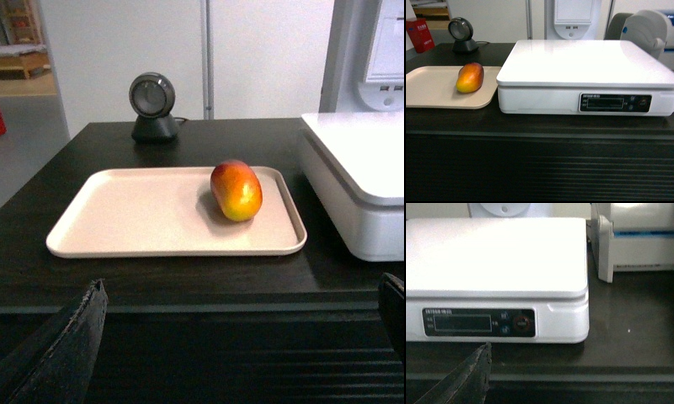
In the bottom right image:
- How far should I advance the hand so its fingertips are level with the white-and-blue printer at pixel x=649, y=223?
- Around 37.1 cm.
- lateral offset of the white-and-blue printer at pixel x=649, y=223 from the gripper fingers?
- Right: 10.2 cm.
